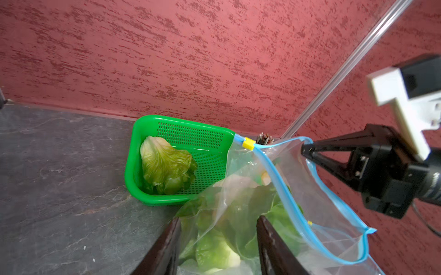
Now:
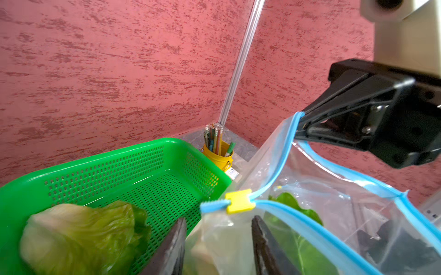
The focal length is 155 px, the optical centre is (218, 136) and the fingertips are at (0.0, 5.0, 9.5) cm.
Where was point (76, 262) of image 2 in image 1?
[159, 167]
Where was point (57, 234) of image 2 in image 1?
[156, 149]
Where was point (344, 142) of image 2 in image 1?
[339, 175]
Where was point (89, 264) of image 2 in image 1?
[164, 171]
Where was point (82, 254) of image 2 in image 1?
[162, 165]
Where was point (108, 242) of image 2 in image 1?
[175, 167]
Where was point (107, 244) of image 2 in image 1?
[174, 167]
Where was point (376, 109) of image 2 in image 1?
[361, 159]
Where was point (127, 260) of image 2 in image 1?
[177, 186]
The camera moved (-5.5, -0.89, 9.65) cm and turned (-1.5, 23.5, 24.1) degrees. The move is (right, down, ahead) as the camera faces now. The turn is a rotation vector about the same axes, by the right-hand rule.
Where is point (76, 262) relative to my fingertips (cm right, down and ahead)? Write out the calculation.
In image 1: (159, 167)
Lens distortion: small, but non-square pixels can throw off triangulation
Depth ≈ 19.9 cm
Right of the camera ≈ -18.3 cm
Down from the camera ≈ 15.2 cm
From the fingertips = (right, down, depth) − fingertips = (-18.3, 15.2, 19.9) − (0.0, 5.0, 9.5) = (-18.3, 10.2, 10.4) cm
Is that point where the fingertips would close? no
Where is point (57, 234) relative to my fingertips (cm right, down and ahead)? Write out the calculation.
In image 1: (156, 149)
Lens distortion: small, but non-square pixels can throw off triangulation
Depth ≈ 21.6 cm
Right of the camera ≈ -22.6 cm
Down from the camera ≈ 12.9 cm
From the fingertips = (right, down, depth) − fingertips = (-22.6, 12.9, 21.6) − (0.0, 5.0, 9.5) = (-22.6, 7.9, 12.1) cm
Is that point where the fingertips would close? no
